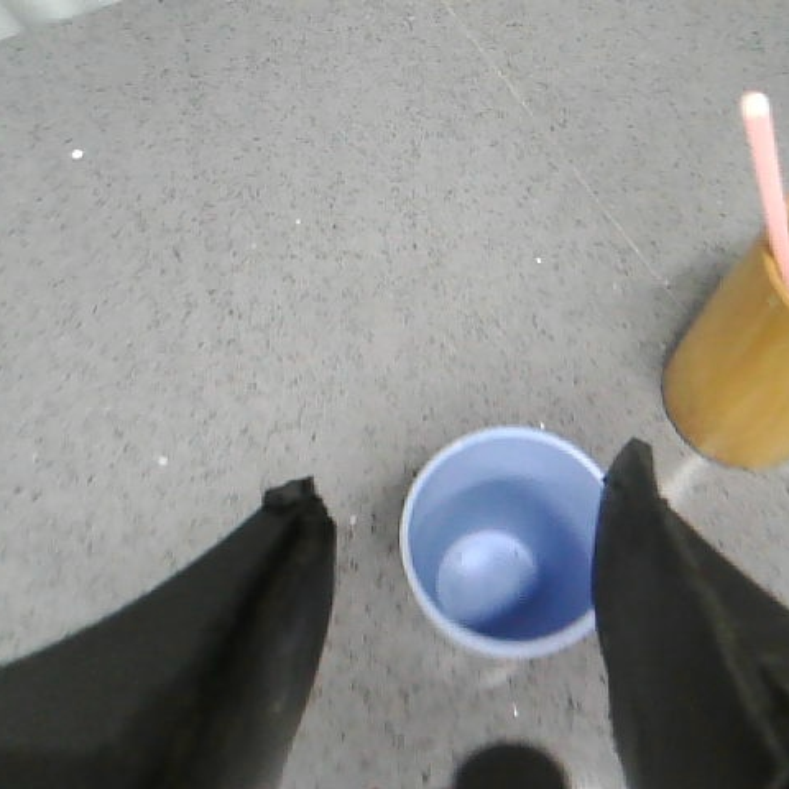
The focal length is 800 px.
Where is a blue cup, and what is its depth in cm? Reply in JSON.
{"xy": [500, 510], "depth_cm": 35.9}
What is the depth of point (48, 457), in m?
0.384
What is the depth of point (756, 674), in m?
0.075
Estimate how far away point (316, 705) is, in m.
0.346
